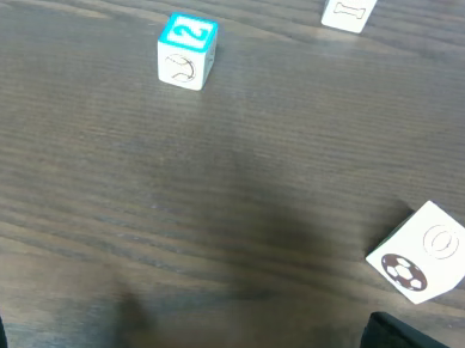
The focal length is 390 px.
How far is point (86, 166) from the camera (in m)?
0.217
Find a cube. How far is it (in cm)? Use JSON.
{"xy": [189, 36], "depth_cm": 22.5}
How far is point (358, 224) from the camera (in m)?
0.204
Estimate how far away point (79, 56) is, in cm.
25.9
